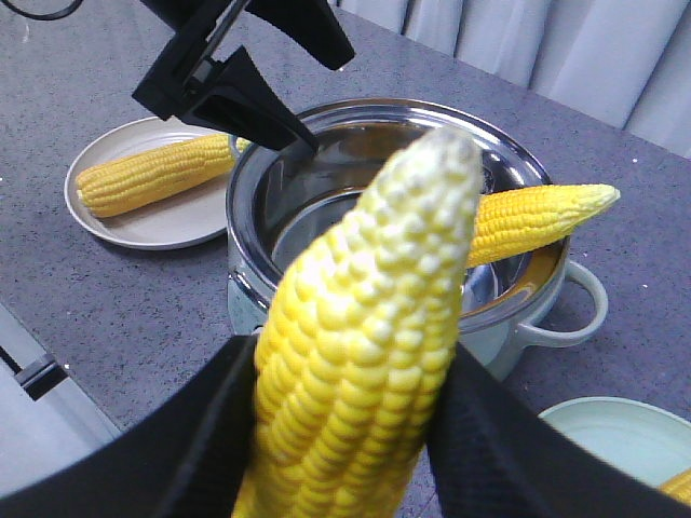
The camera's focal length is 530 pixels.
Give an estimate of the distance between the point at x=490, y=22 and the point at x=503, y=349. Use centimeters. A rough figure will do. Best guess: 54 centimeters.
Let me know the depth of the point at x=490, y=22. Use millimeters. It's 730 millimeters away.
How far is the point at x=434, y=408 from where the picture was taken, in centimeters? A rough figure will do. The depth is 9 centimeters.
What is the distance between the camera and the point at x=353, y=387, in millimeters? I'd estimate 96 millimeters.
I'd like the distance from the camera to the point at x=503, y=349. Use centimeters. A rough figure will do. Maybe 35 centimeters.
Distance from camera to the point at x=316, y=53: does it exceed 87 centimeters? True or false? false
